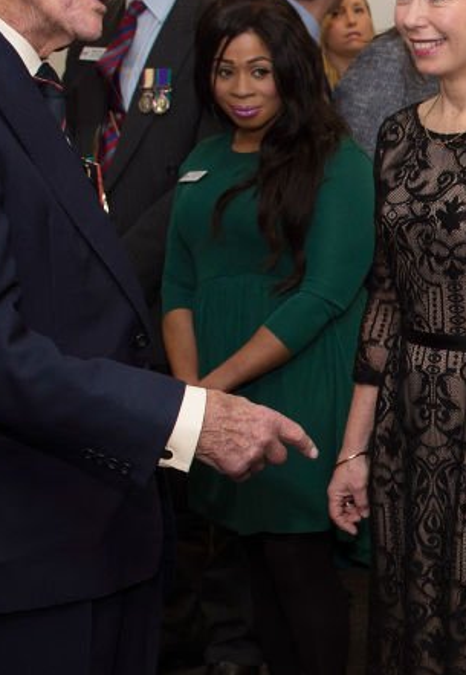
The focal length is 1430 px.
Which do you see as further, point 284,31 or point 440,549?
point 284,31

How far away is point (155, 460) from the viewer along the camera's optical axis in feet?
5.86

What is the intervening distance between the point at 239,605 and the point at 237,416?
1.75 metres

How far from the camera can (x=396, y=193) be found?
2.33 meters

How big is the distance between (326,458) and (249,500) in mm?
185

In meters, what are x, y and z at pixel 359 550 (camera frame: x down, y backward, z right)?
(0.48, -3.17, 0.28)

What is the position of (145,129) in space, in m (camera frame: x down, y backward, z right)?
(-0.51, -3.62, -0.21)

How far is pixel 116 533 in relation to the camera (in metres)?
1.96

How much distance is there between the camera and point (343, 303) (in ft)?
9.76

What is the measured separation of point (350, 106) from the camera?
12.3 ft

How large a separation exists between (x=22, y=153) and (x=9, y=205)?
0.07m

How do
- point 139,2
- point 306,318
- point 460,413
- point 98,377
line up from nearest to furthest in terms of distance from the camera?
point 98,377, point 460,413, point 306,318, point 139,2

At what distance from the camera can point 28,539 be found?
186cm

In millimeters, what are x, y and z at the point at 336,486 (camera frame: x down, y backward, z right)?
(264, -2519, 184)

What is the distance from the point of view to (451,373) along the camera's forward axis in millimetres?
2266

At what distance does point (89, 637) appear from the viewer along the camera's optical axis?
1954 millimetres

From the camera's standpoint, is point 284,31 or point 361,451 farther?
point 284,31

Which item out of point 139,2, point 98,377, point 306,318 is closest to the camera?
point 98,377

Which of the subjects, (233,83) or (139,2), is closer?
(233,83)

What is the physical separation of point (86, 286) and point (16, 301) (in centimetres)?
13

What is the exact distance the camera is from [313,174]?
2976mm

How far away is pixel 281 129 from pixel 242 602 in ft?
3.88

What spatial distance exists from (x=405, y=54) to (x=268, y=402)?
1.13m
